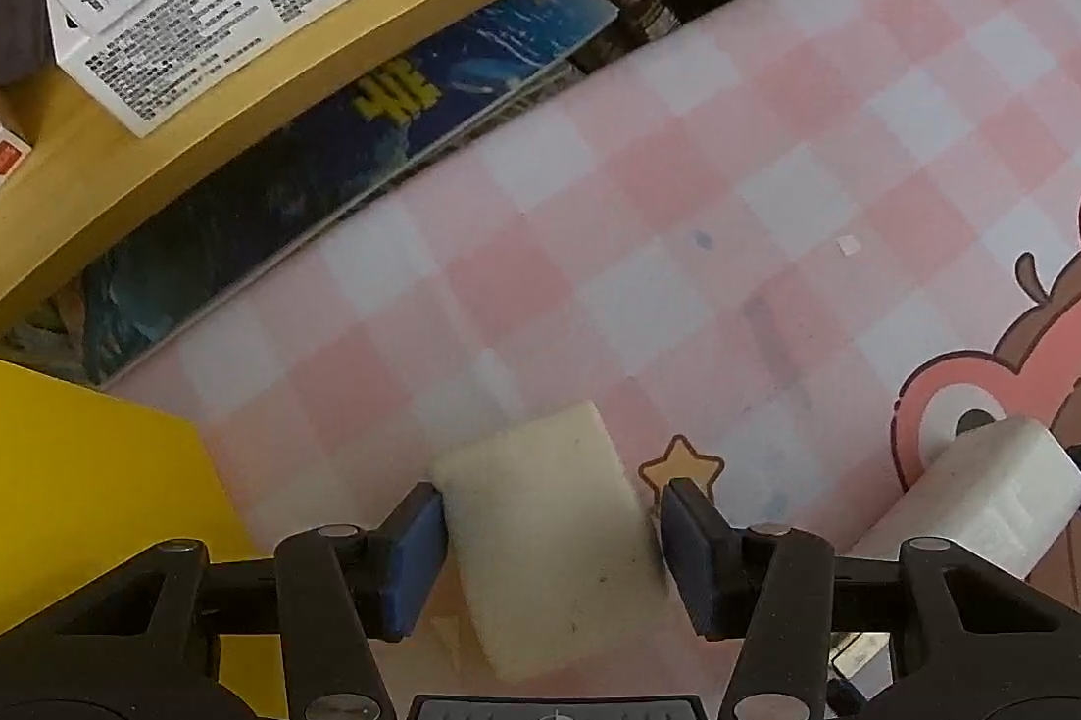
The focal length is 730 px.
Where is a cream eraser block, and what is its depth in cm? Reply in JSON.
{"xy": [549, 527], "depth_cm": 14.3}
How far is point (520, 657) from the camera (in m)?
0.138
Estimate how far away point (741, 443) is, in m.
0.174
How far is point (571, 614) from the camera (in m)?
0.139
